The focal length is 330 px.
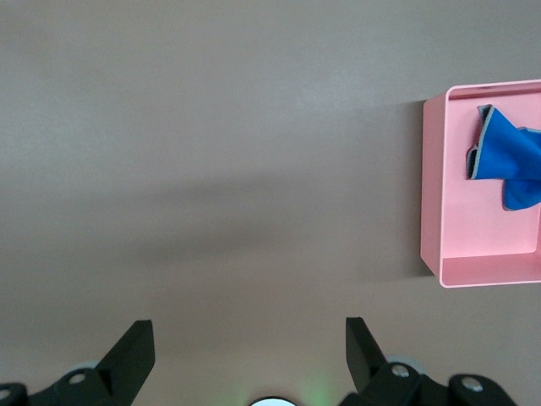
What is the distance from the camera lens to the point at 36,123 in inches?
23.66

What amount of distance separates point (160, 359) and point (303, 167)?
51.0cm

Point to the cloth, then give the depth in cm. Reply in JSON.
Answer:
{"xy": [507, 161], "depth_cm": 55.6}

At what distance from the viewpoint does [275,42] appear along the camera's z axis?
561 mm

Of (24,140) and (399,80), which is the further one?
(24,140)

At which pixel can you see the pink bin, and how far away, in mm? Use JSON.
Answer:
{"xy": [482, 245], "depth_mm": 628}

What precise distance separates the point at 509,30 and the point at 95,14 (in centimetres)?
70.7

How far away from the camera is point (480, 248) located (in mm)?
629

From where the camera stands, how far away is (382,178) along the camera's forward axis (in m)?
0.606

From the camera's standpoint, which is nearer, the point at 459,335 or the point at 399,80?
the point at 399,80

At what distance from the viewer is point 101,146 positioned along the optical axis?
60.7cm

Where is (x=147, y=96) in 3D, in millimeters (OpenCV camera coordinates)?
(-225, -195, 586)

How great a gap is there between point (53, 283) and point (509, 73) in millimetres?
955

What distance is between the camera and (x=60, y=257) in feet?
2.154

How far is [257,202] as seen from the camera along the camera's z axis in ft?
2.039

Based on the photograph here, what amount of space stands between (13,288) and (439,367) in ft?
2.982

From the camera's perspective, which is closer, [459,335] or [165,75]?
[165,75]

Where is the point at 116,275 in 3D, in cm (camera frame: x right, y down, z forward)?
(-31.8, 14.4, 66.1)

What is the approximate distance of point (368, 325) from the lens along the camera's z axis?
2.198 feet
